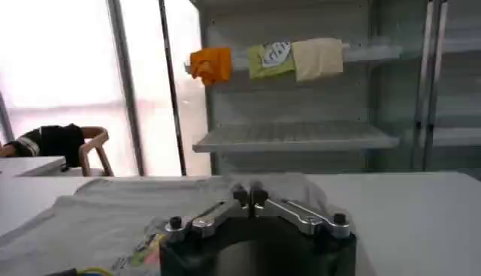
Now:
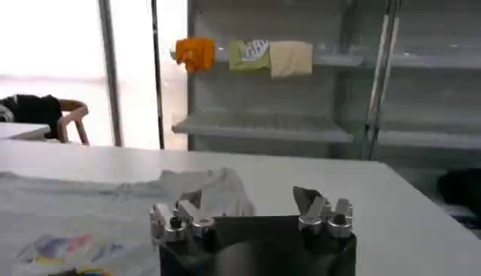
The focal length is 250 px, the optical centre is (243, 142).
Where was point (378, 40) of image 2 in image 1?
[422, 23]
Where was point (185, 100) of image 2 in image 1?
[204, 116]
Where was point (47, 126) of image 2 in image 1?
[63, 157]
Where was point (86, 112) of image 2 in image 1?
[107, 138]
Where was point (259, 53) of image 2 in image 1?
[281, 56]
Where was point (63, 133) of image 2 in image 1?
[84, 162]
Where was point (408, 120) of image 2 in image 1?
[460, 114]
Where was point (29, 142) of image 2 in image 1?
[40, 179]
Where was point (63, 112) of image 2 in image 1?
[86, 140]
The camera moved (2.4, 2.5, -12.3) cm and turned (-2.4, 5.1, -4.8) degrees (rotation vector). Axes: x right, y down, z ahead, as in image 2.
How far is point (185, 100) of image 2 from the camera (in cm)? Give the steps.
In image 1: (204, 116)
Lens distortion: small
With the camera's turn undone = (204, 116) rotated by (2.4, -5.1, 4.8) degrees = (183, 101)
Disparity in x = 183 - 185 = -2 px, too small to triangulate
Depth ≈ 185.4 cm
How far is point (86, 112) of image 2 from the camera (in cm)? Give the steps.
In image 1: (107, 138)
Lens distortion: small
With the camera's turn undone = (107, 138) rotated by (2.4, -5.1, 4.8) degrees = (78, 114)
Disparity in x = 78 - 86 = -8 px, too small to triangulate
Depth ≈ 169.8 cm
